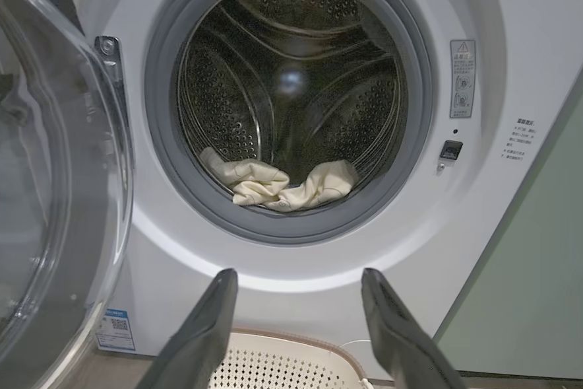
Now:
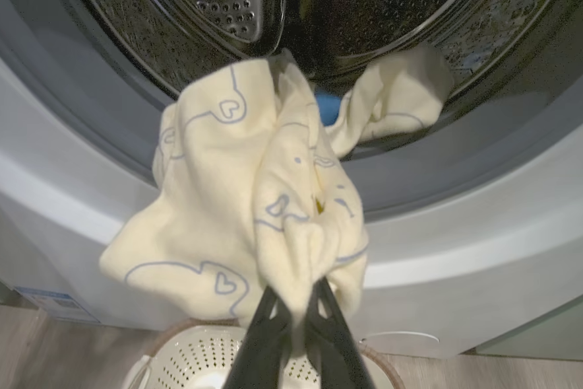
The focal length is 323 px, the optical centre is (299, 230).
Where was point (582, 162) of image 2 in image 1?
[410, 196]
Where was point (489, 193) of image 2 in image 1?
[376, 216]
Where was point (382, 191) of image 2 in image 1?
[326, 221]
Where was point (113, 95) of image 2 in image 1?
[196, 176]
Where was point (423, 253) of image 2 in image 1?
[355, 259]
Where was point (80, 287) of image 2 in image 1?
[140, 301]
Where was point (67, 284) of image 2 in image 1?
[132, 298]
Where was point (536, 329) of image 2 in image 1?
[449, 327]
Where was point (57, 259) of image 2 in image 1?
[138, 271]
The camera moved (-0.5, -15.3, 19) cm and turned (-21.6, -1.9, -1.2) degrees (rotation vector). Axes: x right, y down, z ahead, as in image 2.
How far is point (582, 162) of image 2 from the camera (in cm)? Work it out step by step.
Match in image 1: (410, 196)
Lens distortion: too large to triangulate
Estimated depth ≈ 18.2 cm
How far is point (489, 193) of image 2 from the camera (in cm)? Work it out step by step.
Match in image 1: (376, 216)
Lens distortion: small
With the camera's turn undone = (376, 216) rotated by (21.6, 1.9, 1.2) degrees = (397, 87)
Disparity in y = 87 - 193 = -106 px
Pixels from centre = 87 - 230 = -143 px
Depth = (focal length · move down - pixels from centre · move ahead) / disparity = (323 · (-15.3) - (-143) · 19) / (-106) = (-4941.9 - (-2717)) / (-106) = -2224.9 / (-106) = 21.0 cm
